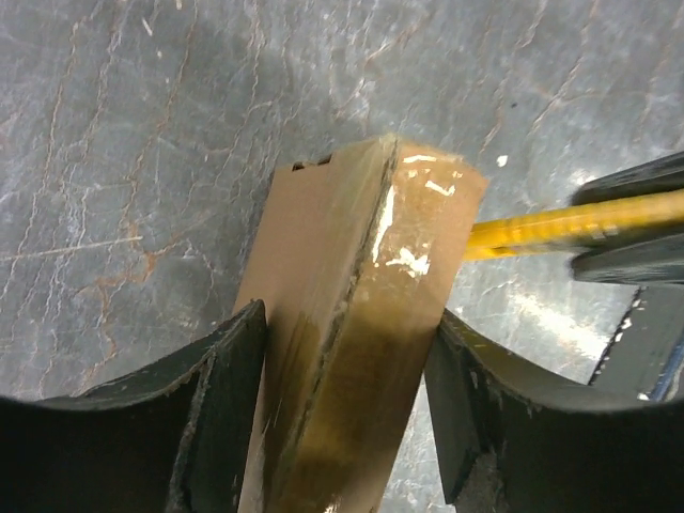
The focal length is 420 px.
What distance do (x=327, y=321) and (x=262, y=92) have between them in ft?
0.521

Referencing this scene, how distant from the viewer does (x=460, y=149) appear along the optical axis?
10.04 inches

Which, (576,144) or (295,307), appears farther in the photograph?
(576,144)

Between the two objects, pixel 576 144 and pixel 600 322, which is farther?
pixel 600 322

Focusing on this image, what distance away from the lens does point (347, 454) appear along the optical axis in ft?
0.361

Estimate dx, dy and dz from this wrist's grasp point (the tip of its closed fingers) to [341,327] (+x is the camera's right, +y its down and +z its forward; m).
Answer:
(0.001, -0.002, -0.046)

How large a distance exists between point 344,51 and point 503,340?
204 millimetres

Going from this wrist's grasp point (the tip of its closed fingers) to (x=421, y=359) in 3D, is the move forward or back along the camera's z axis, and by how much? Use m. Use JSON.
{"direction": "back", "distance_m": 0.037}

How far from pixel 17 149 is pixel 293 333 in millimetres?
169

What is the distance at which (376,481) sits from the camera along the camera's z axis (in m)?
0.114

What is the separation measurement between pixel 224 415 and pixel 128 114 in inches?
6.70

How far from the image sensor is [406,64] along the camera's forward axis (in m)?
0.241

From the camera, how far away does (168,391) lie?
72 millimetres

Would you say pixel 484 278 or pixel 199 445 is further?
pixel 484 278

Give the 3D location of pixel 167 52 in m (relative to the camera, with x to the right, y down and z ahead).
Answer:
(-0.090, -0.101, 0.206)

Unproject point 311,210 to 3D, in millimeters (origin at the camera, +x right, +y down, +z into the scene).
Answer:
(-13, -17, 147)

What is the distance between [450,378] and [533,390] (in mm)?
34

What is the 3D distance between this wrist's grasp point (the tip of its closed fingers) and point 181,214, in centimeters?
11.4

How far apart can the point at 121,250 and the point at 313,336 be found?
0.145 m

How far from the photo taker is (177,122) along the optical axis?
8.27 inches

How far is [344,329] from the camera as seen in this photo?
0.340 ft

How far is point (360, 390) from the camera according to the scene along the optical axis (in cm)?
10.8

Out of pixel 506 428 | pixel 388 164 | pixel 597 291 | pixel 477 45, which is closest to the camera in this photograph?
pixel 506 428

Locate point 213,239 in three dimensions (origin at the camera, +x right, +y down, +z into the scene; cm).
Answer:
(-7.1, -0.9, 22.0)

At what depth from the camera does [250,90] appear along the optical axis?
0.218 m

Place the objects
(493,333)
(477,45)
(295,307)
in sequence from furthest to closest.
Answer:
(493,333)
(477,45)
(295,307)

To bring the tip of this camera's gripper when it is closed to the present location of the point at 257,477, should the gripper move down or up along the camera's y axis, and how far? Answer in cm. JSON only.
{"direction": "down", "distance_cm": 4.3}
